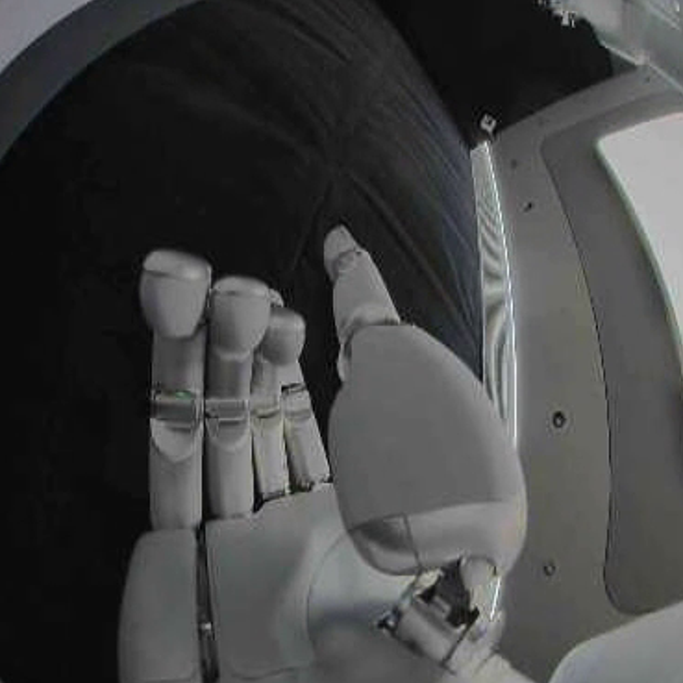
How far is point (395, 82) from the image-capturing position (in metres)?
1.376

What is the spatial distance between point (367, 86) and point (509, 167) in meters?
1.764

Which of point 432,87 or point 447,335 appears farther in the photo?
point 432,87

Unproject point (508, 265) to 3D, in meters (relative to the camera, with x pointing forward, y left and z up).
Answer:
(1.765, -1.386, 0.503)

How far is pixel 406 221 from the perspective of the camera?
3.749 feet

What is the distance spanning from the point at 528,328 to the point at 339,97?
5.505 feet

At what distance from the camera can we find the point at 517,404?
1.432 metres

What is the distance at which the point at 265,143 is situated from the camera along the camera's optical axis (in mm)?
645

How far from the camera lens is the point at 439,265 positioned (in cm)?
133.3

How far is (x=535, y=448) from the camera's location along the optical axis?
123.5 cm

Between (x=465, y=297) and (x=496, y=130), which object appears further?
(x=496, y=130)

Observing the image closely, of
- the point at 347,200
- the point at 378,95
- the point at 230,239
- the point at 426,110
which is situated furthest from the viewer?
the point at 426,110

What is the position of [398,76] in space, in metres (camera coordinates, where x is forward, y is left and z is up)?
(1.440, -0.448, 1.594)

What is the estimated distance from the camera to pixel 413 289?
3.609ft

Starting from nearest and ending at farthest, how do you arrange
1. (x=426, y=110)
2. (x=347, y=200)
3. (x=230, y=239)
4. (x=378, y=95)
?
(x=230, y=239)
(x=347, y=200)
(x=378, y=95)
(x=426, y=110)

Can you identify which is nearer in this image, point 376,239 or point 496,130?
point 376,239

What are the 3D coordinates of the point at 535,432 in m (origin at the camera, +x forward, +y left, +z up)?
(1.265, -1.241, -0.458)

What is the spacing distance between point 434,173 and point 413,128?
28.4cm

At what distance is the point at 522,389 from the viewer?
142.8cm

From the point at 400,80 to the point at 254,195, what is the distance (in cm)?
166.0

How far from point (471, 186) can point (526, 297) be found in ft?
3.970

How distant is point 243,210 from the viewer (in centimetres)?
58.2

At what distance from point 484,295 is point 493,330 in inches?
11.55
